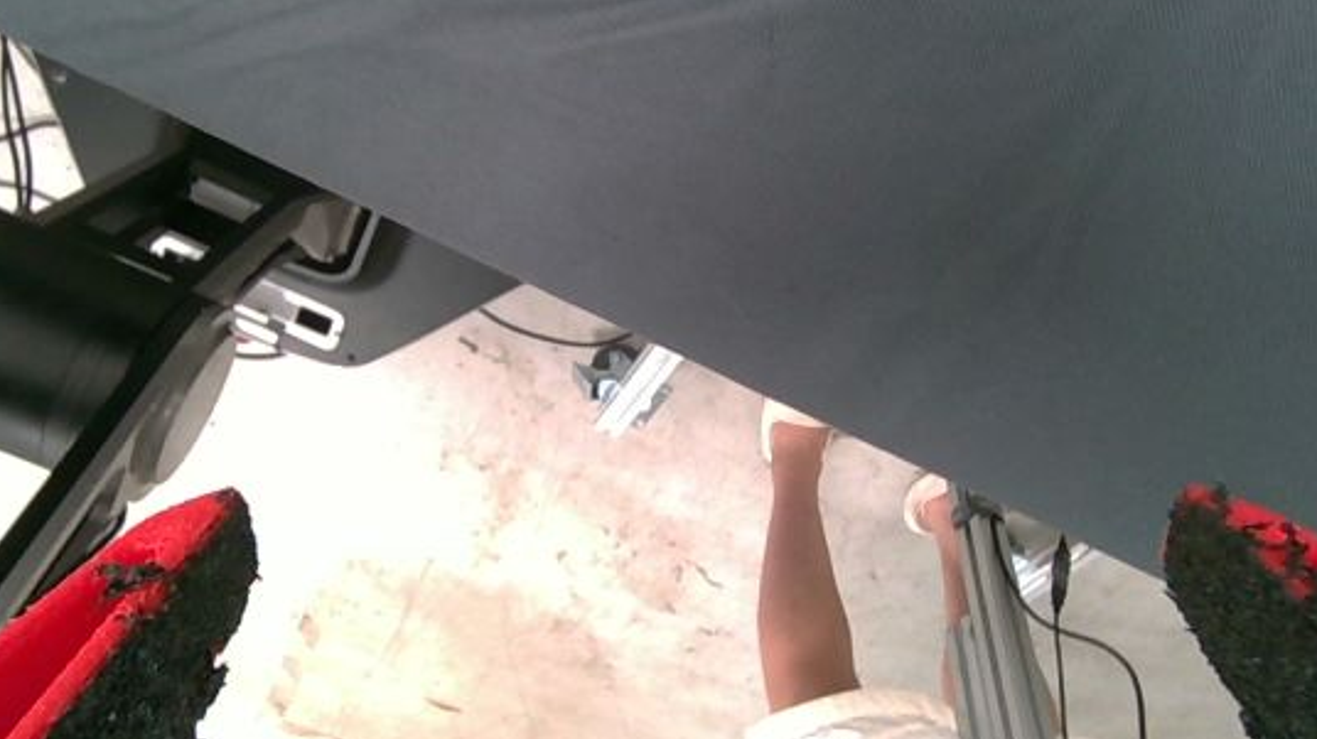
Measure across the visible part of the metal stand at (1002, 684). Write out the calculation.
Physical span ≈ 8.1 cm
Endpoints: (960, 692), (1043, 678)
Apparent span = √((1043 - 960)² + (692 - 678)²) = 84 px
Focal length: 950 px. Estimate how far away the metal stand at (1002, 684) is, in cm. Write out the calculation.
Depth = focal length · physical span / apparent span = 950 · 8.1 / 84 = 91.6 cm
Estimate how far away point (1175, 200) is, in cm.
22.7
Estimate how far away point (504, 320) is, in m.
1.452
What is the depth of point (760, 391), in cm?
28.0
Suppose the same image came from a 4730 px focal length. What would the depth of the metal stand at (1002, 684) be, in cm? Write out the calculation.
Depth = focal length · physical span / apparent span = 4730 · 8.1 / 84 = 456.1 cm
